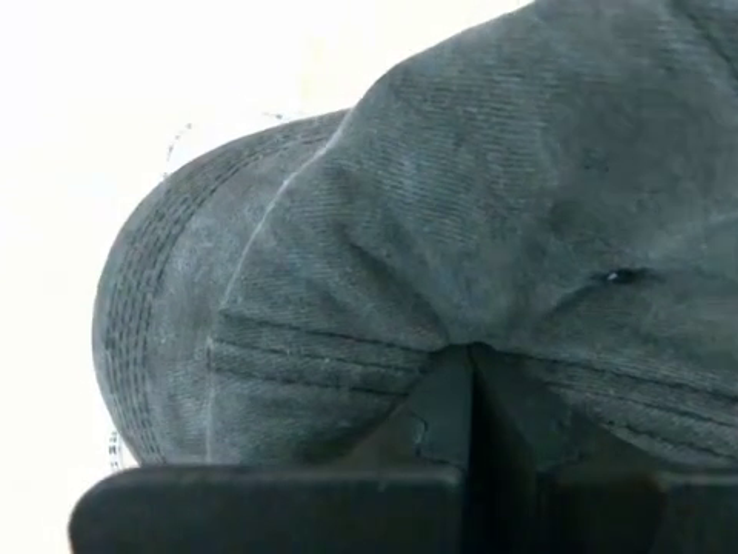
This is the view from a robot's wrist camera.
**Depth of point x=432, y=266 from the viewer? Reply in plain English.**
The estimated depth of point x=432, y=266 from the camera is 9.6 centimeters.

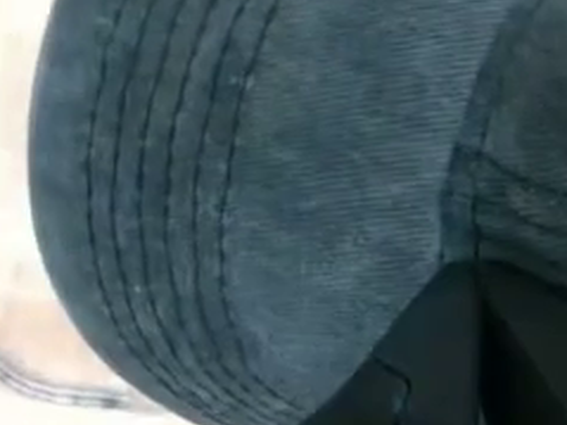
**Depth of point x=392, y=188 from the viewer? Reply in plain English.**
The estimated depth of point x=392, y=188 from the camera is 10.2 centimeters.

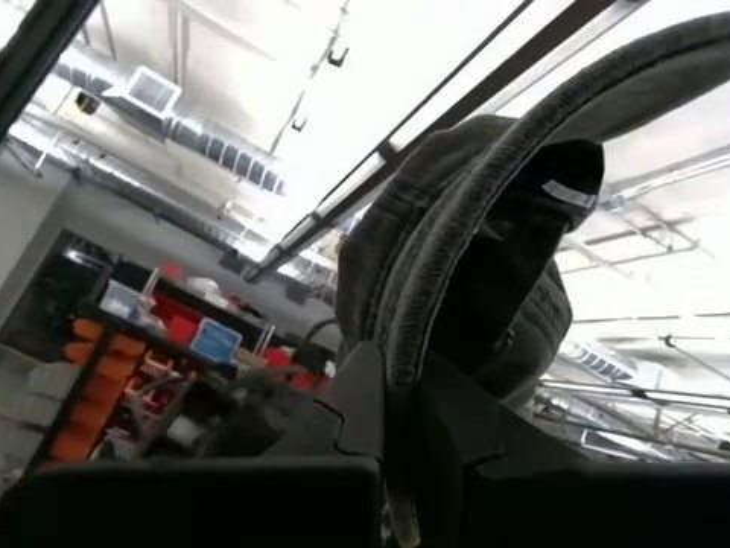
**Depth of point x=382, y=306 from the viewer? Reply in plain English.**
The estimated depth of point x=382, y=306 from the camera is 10.7 centimeters.

